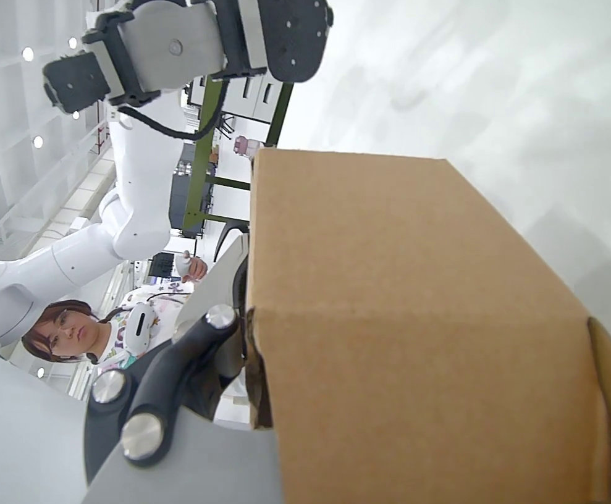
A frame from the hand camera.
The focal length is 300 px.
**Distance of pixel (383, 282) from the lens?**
It's about 7.3cm away.

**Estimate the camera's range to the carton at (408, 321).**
The carton at (408, 321) sits about 6.6cm away.

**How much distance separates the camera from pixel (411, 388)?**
Roughly 6.1cm.

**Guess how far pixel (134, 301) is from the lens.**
Estimated at 96.9cm.

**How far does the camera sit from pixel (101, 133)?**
564.0cm.

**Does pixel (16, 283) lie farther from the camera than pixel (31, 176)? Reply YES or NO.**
NO.

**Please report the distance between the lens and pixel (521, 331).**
About 6.8cm from the camera.

